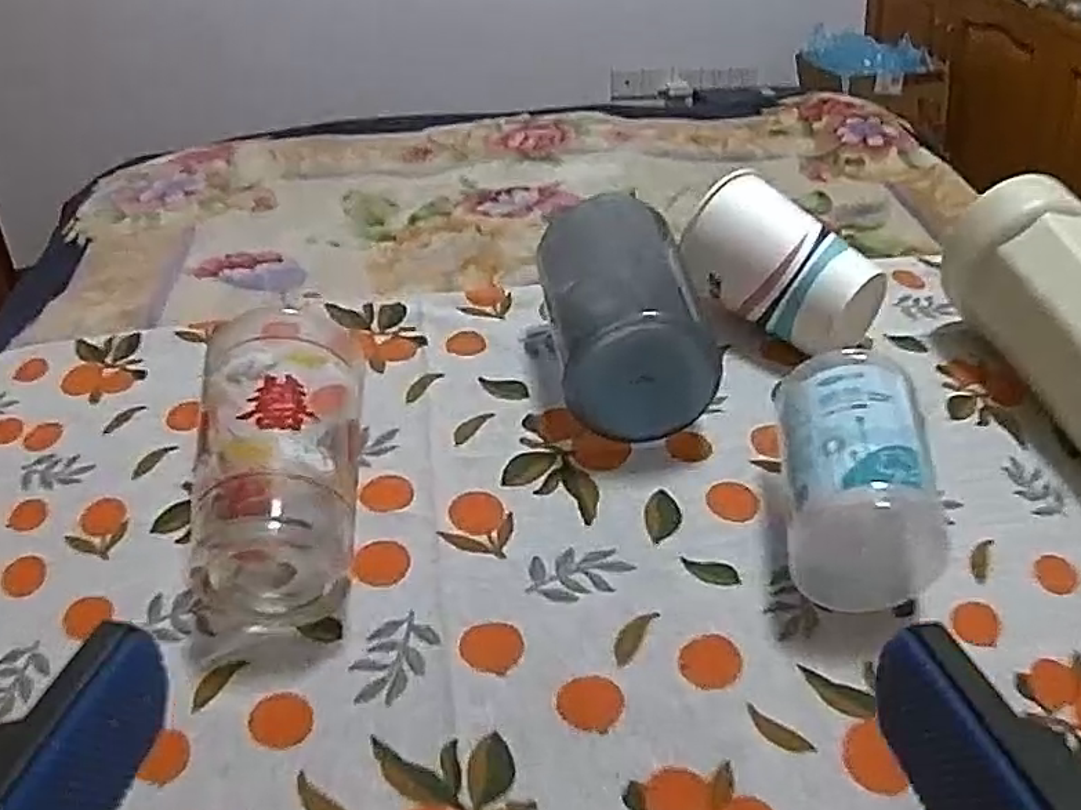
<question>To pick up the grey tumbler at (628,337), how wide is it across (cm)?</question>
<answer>Approximately 5.9 cm.</answer>
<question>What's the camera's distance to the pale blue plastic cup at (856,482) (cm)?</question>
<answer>Approximately 25.4 cm.</answer>
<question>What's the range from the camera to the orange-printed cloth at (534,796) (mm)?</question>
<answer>Approximately 225 mm.</answer>
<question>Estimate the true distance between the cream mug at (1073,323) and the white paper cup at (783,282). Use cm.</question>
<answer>Approximately 13.6 cm.</answer>
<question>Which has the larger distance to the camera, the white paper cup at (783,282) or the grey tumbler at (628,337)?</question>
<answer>The white paper cup.</answer>
